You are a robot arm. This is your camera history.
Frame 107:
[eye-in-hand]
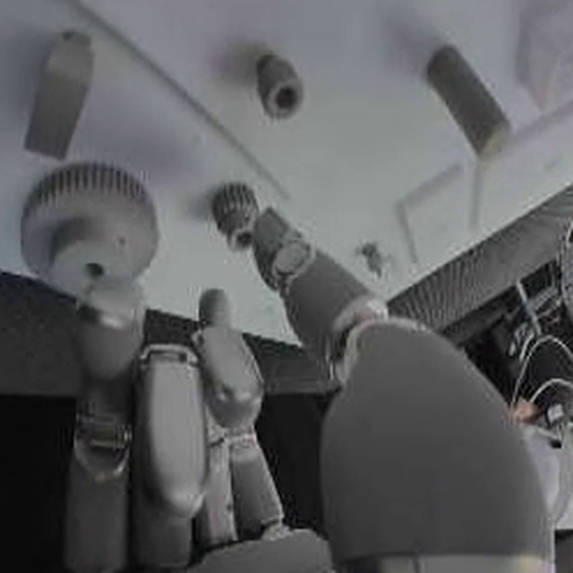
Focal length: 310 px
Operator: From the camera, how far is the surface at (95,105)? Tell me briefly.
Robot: 9.2 cm, roughly.
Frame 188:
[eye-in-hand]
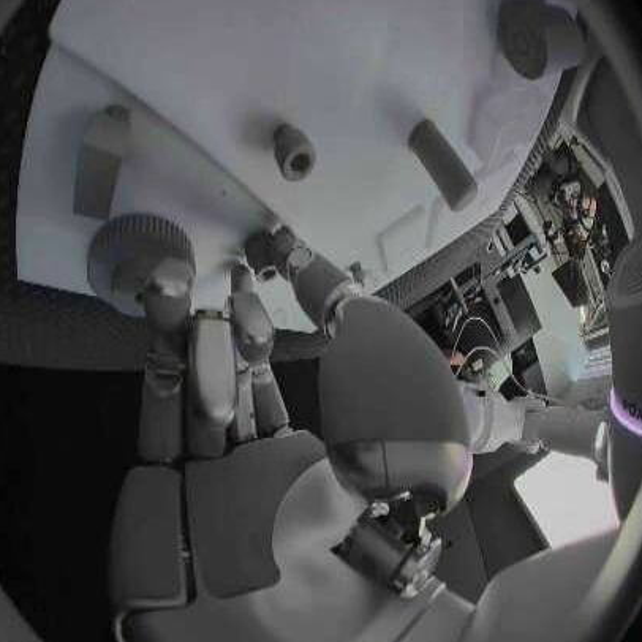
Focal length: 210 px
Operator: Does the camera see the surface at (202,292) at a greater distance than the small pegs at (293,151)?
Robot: Yep.
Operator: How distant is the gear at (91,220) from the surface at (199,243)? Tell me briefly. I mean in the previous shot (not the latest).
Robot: Close to 7.0 cm.
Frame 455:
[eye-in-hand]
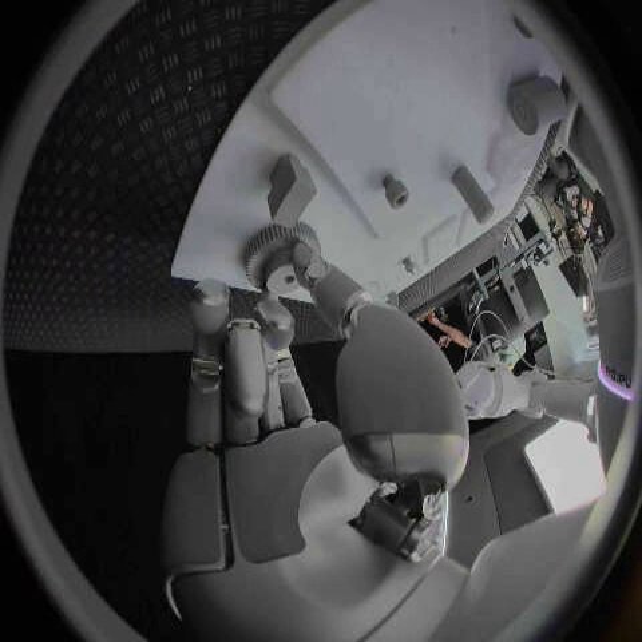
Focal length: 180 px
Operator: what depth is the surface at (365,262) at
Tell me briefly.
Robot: I'd estimate 20.8 cm.
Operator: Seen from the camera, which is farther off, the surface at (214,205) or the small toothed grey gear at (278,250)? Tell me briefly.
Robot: The small toothed grey gear at (278,250) is further.
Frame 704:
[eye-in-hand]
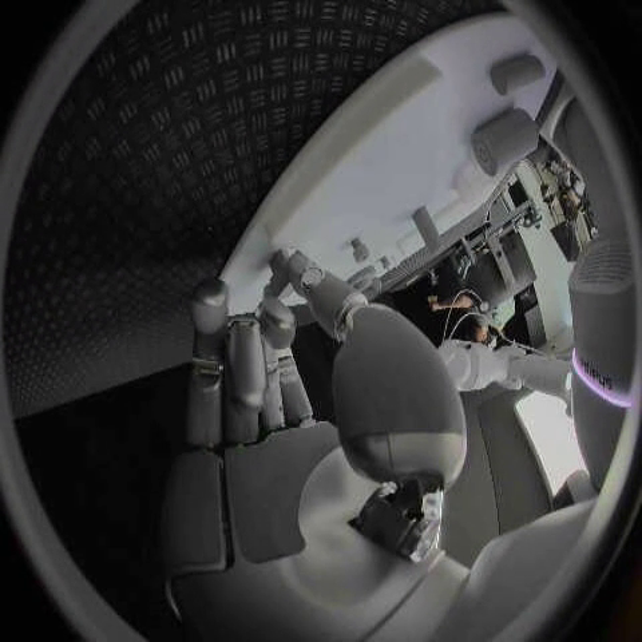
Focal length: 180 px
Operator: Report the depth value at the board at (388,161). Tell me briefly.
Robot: 7.3 cm.
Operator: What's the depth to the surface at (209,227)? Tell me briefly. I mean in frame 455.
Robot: 9.5 cm.
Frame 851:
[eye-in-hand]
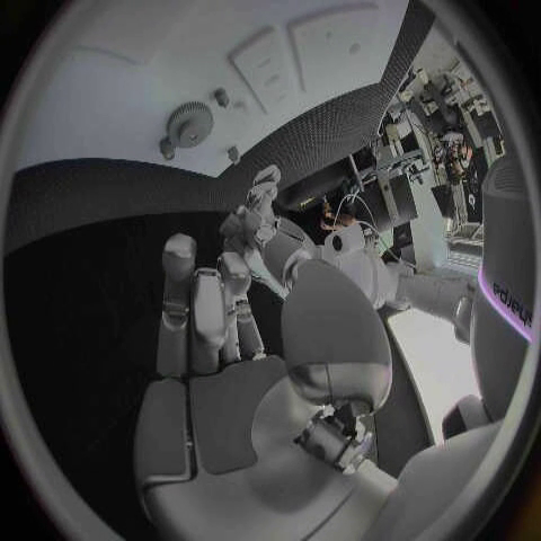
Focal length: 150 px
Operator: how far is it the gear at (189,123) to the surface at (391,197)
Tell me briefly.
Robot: It's about 138.7 cm.
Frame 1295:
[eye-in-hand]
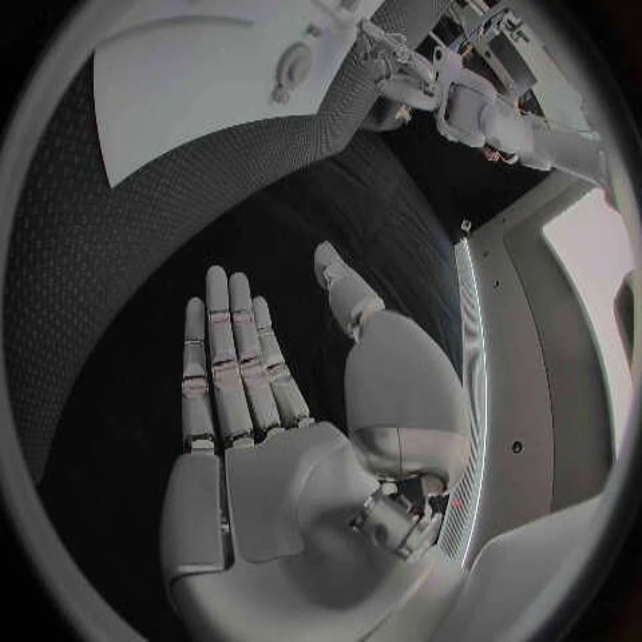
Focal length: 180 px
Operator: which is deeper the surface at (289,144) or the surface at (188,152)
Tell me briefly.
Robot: The surface at (289,144) is further.
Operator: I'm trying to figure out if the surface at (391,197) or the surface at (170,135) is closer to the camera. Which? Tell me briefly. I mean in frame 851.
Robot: The surface at (170,135) is nearer.
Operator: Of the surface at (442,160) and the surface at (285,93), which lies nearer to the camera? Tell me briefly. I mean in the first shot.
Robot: It looks like the surface at (285,93) is nearer.
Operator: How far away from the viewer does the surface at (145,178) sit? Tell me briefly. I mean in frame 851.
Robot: 19.3 cm or so.
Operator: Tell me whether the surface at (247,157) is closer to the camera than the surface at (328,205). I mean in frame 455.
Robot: Yep.
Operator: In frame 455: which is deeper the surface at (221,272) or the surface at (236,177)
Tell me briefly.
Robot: The surface at (221,272), I'd say.
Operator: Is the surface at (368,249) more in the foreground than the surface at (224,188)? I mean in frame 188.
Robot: Nope.
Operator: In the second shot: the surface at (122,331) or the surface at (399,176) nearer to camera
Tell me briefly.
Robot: The surface at (399,176) is closer to the camera.
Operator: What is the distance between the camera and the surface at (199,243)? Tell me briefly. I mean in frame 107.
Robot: Estimated at 17.3 cm.
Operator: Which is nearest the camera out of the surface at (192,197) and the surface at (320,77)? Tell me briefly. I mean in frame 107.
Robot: I'd say the surface at (320,77).
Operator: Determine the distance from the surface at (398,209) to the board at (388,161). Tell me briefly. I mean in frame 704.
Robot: About 5.6 cm, straight-line.
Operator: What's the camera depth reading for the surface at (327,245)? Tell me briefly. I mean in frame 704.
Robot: 12.6 cm, roughly.
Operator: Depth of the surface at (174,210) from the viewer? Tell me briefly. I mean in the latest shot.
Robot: Roughly 18.9 cm.
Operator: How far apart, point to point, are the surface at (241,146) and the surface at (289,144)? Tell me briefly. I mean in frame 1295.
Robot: My estimate is 16.0 cm.
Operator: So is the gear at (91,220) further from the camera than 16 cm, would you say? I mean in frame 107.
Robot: Nope.
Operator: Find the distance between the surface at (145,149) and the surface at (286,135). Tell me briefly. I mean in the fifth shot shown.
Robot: 27.9 cm or so.
